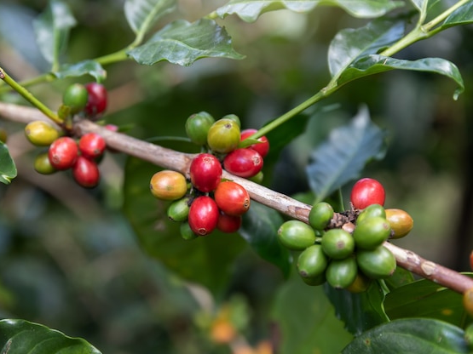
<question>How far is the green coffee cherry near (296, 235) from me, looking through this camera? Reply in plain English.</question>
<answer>It's about 29.2 centimeters away.</answer>
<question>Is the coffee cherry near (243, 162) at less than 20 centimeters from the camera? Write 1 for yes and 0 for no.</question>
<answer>0</answer>
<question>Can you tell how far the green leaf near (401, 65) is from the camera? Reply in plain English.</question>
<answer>About 28.9 centimeters from the camera.</answer>
